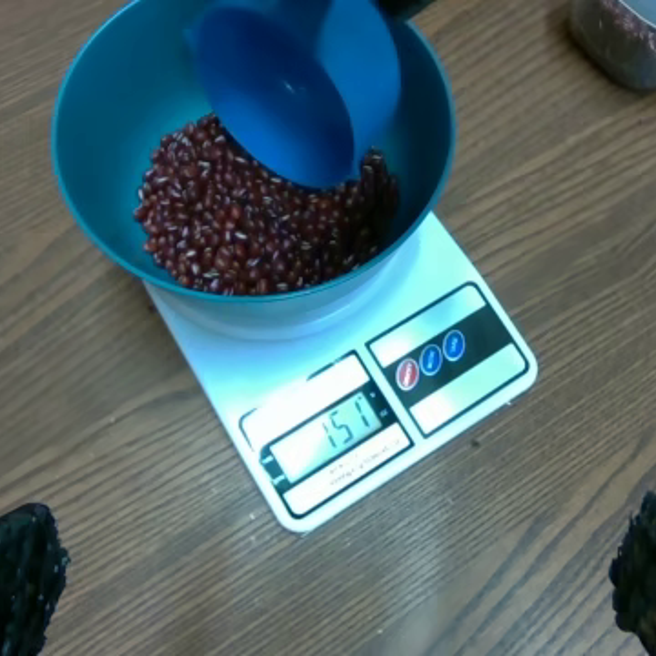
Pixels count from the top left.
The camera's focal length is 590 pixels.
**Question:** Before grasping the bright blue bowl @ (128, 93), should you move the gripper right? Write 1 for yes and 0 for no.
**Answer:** 0

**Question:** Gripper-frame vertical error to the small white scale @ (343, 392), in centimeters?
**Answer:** down 8.5

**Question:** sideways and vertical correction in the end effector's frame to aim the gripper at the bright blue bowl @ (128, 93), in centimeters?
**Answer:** left 10.7 and up 5.0

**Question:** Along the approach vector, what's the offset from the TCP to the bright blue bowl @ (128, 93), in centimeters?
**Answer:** 23.0

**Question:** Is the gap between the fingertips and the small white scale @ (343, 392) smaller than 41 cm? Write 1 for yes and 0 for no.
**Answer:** 1

